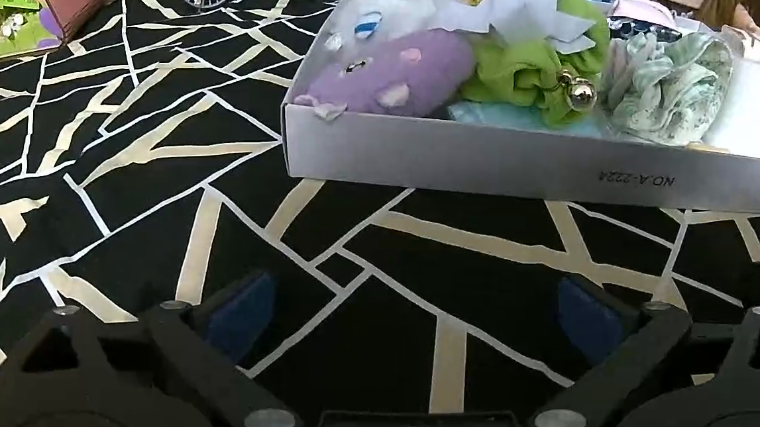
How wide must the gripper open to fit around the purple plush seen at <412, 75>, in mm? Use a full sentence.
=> The breadth of the purple plush seen at <412, 75> is about 29mm.
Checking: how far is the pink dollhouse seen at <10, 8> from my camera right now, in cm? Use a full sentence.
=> From the lens, the pink dollhouse seen at <10, 8> is about 29.2cm away.
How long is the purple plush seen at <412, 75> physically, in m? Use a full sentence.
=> The estimated length of the purple plush seen at <412, 75> is 0.068m.
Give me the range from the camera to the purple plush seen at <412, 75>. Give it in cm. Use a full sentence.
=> In camera coordinates, the purple plush seen at <412, 75> has a depth of 19.5cm.
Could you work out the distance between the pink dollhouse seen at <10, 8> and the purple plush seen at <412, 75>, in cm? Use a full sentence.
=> Going straight from the pink dollhouse seen at <10, 8> to the purple plush seen at <412, 75> covers 36.2cm.
